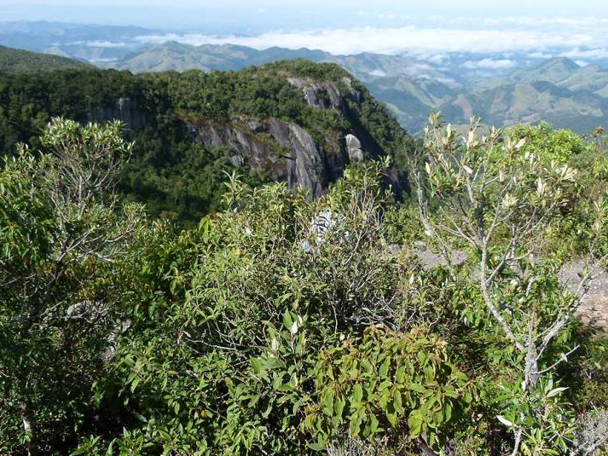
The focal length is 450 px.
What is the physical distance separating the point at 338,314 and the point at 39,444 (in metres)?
3.95

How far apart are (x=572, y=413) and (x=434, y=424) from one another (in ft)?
6.50

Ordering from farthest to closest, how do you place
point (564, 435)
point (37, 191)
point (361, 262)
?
1. point (37, 191)
2. point (361, 262)
3. point (564, 435)

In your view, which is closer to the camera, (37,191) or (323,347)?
(323,347)

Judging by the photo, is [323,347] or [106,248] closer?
[323,347]

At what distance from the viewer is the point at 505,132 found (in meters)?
4.91

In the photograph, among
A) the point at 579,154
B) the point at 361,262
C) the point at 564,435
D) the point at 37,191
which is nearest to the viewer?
the point at 564,435

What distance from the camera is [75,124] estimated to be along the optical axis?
22.8ft

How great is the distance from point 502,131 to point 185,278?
12.7 ft

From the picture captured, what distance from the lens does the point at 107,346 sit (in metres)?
5.51

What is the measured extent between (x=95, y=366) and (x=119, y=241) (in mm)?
1869

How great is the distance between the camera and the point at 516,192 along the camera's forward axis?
4196mm

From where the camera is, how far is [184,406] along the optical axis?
4.57 meters

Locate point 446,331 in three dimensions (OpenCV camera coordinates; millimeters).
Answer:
(1710, 1252, 5444)

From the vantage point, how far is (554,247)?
28.0 feet

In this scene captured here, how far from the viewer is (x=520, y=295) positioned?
4.67 meters

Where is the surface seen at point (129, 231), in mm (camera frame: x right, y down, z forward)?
(-2549, 50, 6498)

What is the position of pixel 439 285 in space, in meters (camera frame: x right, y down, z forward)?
(1.73, 0.73, 5.79)

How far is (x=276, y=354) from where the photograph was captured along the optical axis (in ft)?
13.0

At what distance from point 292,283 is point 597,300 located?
9457 millimetres

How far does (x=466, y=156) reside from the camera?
3.98 m

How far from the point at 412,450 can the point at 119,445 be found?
2892 mm
